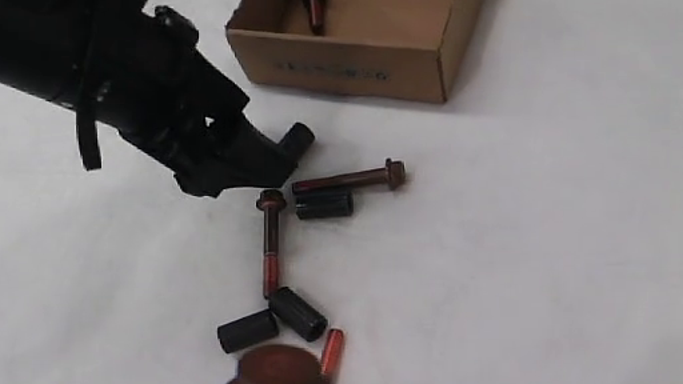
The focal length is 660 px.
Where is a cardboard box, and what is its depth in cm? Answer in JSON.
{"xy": [399, 30], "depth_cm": 46.5}
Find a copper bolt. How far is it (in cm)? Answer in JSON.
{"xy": [392, 175], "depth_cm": 40.6}
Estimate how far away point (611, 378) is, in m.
0.334
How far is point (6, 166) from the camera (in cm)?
54.6
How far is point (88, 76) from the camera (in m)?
0.303
